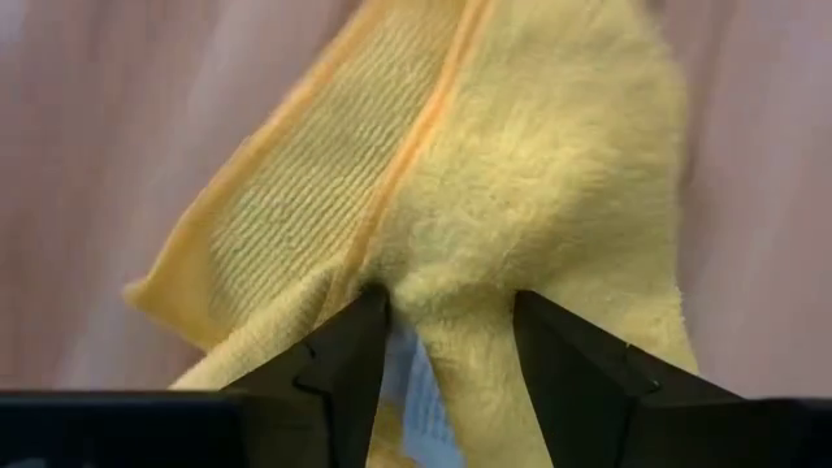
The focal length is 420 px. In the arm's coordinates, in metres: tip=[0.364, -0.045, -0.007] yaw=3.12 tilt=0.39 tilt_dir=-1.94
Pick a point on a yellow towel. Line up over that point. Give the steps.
Yellow towel: at (447, 293)
Spot straight below the gripper: (458, 311)
Gap right in the picture ≈ -0.004 m
Gap up in the picture ≈ 0.005 m
Picture right, in the arm's axes = (cos(yaw), sin(yaw)) = (cos(3.12), sin(3.12)) = (-1.000, 0.022)
Picture up, in the arm's axes = (-sin(yaw), cos(yaw)) = (-0.022, -1.000)
Move = gap right × picture right + gap up × picture up = -0.004 × (-1.000, 0.022) + 0.005 × (-0.022, -1.000) = (0.004, -0.005) m
Goal = tip + move = (0.364, -0.045) + (0.004, -0.005) = (0.368, -0.050) m
Distance to move = √(0.004² + (-0.005)²) = 0.006 m
Lined up before moving (within 0.02 m)? 0.006 < 0.02, so yes
